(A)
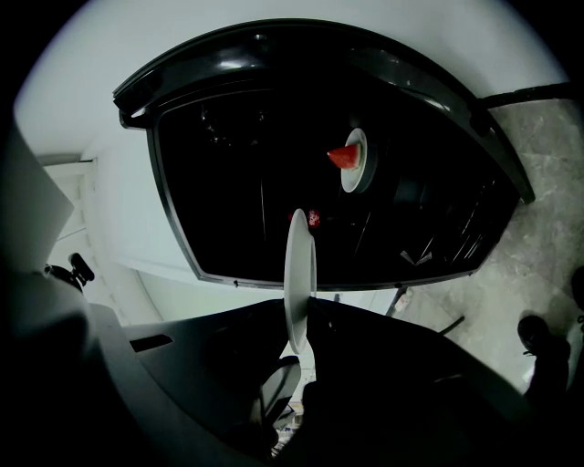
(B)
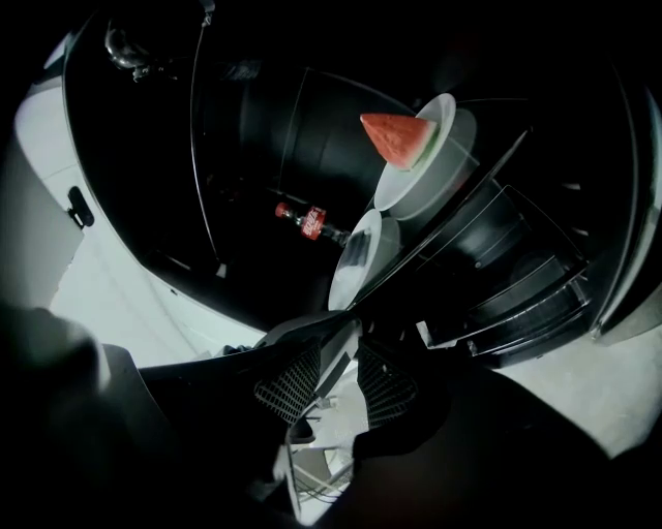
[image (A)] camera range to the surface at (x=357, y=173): 269 mm
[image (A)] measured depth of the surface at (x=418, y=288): 696 mm
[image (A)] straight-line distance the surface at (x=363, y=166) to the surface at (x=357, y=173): 35 mm
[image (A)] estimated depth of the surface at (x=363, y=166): 233 mm
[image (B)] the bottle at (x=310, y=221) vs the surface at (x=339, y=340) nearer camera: The surface at (x=339, y=340)
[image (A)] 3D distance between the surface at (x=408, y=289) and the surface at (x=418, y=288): 80 mm
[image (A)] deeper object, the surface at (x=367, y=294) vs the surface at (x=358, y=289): The surface at (x=367, y=294)
